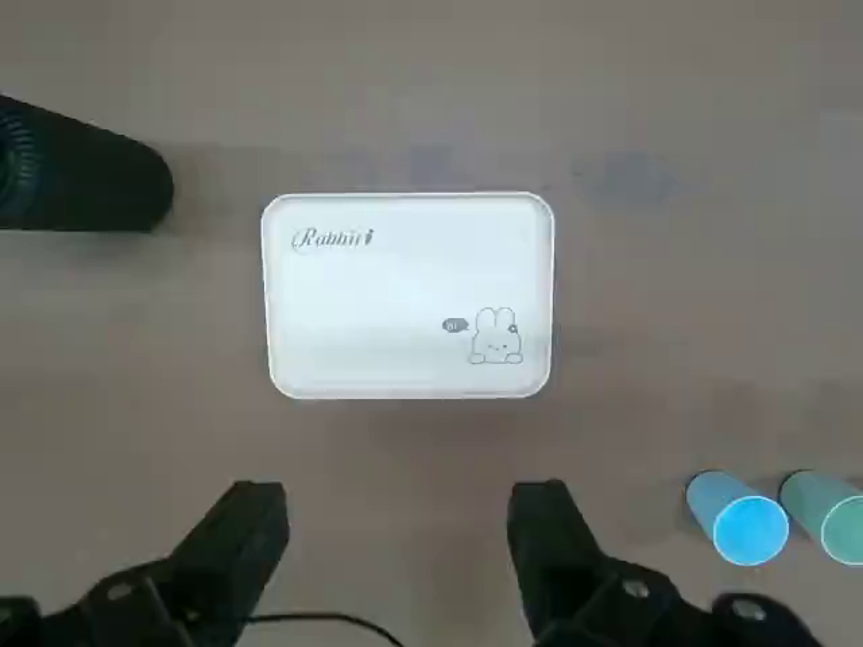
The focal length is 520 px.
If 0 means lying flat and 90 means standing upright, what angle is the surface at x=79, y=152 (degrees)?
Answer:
86 deg.
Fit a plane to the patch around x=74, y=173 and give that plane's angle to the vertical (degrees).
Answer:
4 deg.
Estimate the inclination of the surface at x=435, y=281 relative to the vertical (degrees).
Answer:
89 deg.
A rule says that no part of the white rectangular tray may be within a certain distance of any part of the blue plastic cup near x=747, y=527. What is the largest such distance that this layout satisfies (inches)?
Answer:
8.0 inches.
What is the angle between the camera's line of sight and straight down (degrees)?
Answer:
9 deg.
